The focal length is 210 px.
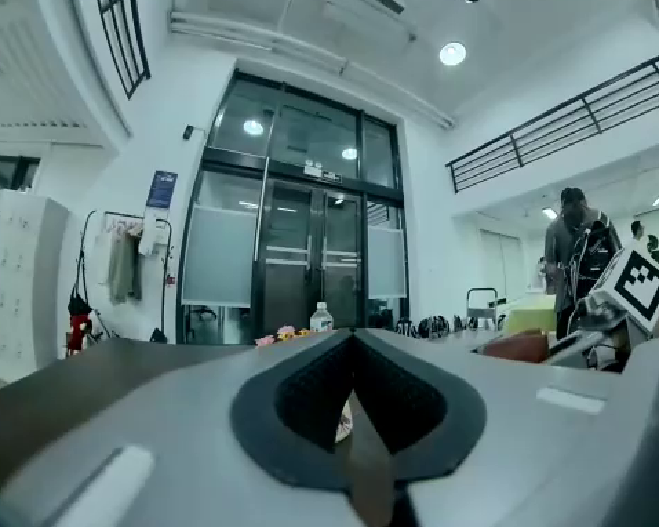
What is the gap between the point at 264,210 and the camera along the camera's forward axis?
8.735ft

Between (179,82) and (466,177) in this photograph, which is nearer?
(179,82)

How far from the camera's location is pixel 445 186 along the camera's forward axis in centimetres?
375.5

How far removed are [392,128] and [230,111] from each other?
3235mm

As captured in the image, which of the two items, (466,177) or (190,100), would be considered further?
(466,177)

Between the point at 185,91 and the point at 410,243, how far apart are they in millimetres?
4199

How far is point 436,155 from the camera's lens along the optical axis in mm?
3755

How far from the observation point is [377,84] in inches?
118.18

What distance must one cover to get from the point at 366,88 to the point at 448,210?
2.992 meters

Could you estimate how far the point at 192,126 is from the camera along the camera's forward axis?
2.018 meters

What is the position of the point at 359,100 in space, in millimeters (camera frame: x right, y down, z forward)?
(499, -3050, 3147)

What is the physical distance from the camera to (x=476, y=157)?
3.186m

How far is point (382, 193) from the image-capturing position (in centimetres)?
337.9

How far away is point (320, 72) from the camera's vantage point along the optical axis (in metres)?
2.785

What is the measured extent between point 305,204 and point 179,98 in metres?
2.313

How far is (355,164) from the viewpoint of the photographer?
3.367 metres

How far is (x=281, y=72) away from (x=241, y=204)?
2.407m

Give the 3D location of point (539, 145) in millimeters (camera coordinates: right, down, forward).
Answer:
(3450, -1808, 2058)

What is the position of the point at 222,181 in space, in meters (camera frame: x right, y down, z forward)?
(-1.456, -1.046, 2.527)

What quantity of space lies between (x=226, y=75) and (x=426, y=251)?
170.14 inches

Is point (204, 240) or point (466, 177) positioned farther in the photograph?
point (466, 177)
